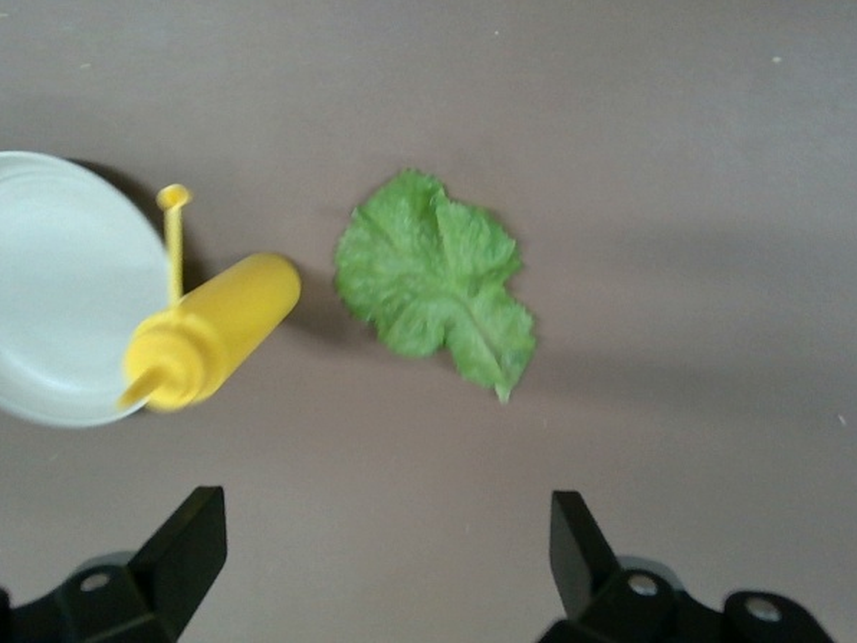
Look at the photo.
[request] If this photo were converted to a disparity image with closer points shown lighter, which would be lighter, the yellow squeeze bottle at (187, 347) or the green lettuce leaf at (427, 262)?
A. the green lettuce leaf B. the yellow squeeze bottle
[reply] B
[request] A guess about which side of the yellow squeeze bottle at (187, 347) the green lettuce leaf at (427, 262) is on turned out incorrect. Which side was guessed, right or left?
A. right B. left
[reply] B
[request] If a cord tied at the lens exactly reached the yellow squeeze bottle at (187, 347), would it be too short for the green lettuce leaf at (427, 262)?
A. no B. yes
[reply] B
[request] If the arm adds an item to the right end of the row formed by the yellow squeeze bottle at (187, 347) and the green lettuce leaf at (427, 262), which one does it go next to, the yellow squeeze bottle at (187, 347) or the green lettuce leaf at (427, 262)?
A. the yellow squeeze bottle B. the green lettuce leaf
[reply] B
